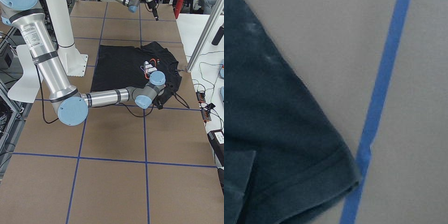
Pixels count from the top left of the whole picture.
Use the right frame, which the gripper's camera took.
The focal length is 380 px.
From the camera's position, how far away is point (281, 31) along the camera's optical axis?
290 millimetres

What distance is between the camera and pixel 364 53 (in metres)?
0.27

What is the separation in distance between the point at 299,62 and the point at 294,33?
0.02 meters

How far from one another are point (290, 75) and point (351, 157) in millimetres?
79

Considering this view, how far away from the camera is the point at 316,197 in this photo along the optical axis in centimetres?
25.4

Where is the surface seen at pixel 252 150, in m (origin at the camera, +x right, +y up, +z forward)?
(-0.060, -0.028, 0.274)

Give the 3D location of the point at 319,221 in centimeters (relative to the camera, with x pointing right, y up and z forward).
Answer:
(-1.1, -7.3, 25.9)

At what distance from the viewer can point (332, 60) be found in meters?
0.28

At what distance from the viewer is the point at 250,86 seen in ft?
0.93

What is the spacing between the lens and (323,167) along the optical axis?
0.847ft

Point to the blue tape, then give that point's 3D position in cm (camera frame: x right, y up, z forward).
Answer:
[383, 80], at (3.4, 2.2, 26.6)

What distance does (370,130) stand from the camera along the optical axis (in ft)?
0.86

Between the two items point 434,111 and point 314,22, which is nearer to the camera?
point 434,111

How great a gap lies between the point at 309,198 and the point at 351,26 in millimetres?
127

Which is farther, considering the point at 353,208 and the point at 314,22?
the point at 314,22

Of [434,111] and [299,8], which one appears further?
[299,8]

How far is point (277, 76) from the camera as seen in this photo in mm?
280
